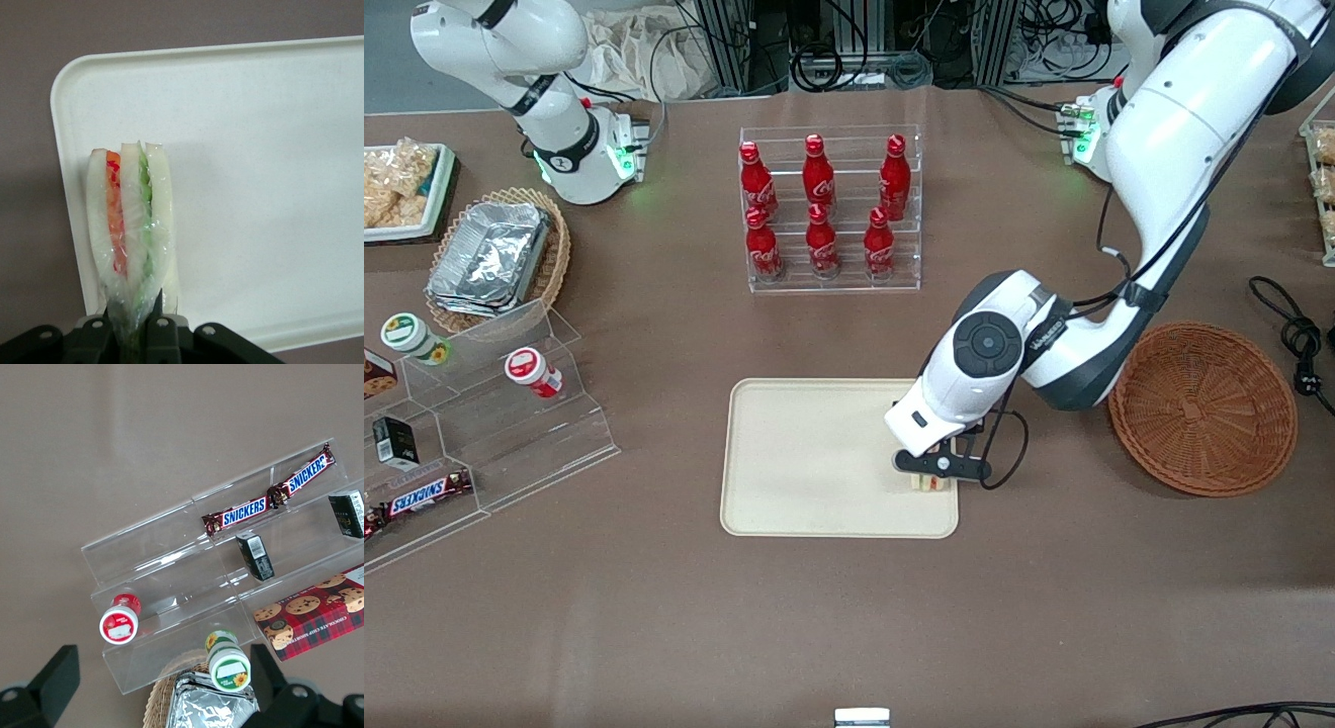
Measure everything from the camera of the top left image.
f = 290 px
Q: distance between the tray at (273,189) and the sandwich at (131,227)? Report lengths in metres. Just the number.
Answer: 0.162
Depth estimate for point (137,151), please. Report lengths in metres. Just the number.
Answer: 0.161
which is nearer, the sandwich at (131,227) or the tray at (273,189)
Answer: sandwich
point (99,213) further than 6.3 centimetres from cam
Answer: yes
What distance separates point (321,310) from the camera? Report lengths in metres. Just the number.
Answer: 0.283
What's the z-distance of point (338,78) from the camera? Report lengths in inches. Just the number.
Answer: 10.1
